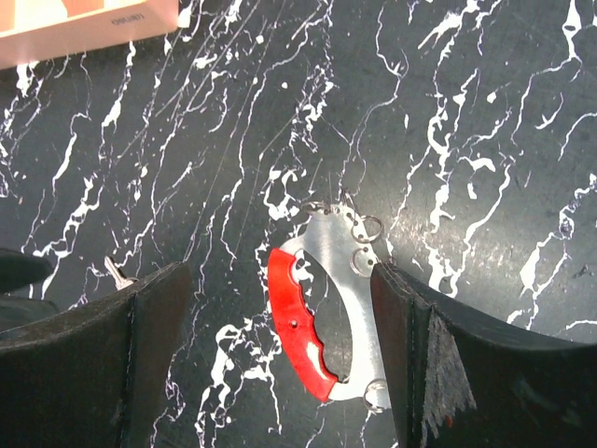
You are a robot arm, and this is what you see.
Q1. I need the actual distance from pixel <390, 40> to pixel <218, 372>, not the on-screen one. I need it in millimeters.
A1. 293 mm

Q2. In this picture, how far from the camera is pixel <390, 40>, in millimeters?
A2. 278 mm

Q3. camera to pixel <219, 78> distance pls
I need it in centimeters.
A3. 31.5 cm

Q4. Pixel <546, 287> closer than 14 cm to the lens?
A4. No

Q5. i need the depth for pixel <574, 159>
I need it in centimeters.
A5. 24.0 cm

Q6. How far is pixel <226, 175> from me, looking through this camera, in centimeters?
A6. 30.6 cm

